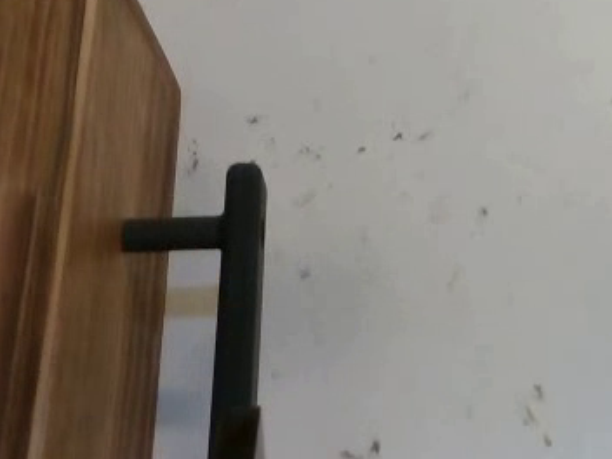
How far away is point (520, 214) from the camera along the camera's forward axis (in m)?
0.464

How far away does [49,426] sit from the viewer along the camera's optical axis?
0.332m

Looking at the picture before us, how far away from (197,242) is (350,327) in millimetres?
85

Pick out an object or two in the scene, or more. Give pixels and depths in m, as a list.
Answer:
- handle (242, 298): 0.389 m

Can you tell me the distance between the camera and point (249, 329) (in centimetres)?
38.5

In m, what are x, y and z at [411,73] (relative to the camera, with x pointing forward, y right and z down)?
(0.506, 0.050, -0.075)

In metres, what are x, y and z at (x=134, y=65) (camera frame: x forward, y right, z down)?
(0.448, -0.073, -0.070)

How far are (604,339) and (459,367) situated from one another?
0.060m

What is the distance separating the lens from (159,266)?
46.6 cm

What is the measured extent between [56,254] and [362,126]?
192mm

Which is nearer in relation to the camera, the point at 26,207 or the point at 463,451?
the point at 26,207

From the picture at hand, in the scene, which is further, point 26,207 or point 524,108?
point 524,108

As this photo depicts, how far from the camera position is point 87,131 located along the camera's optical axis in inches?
15.16

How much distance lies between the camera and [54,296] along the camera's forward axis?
0.345 metres

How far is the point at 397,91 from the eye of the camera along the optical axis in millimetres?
503

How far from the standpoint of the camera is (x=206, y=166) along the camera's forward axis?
0.504 meters

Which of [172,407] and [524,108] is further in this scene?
[524,108]
